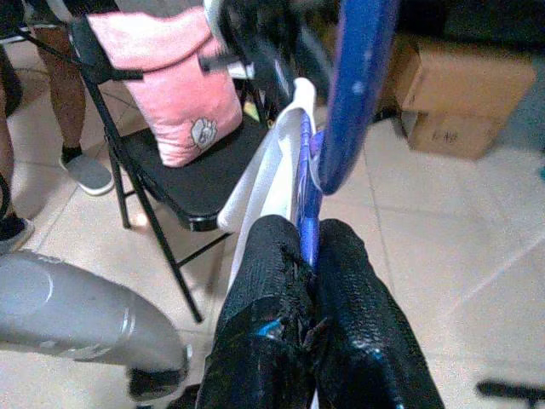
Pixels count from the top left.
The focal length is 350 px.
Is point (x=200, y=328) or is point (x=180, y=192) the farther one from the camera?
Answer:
point (x=200, y=328)
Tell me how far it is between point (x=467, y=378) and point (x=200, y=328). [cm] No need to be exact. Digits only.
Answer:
74
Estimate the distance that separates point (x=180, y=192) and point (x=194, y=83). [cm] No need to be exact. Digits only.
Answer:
25
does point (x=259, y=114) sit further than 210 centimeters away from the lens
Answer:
No.
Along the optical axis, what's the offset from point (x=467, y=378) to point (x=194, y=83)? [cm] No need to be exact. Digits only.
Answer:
-16
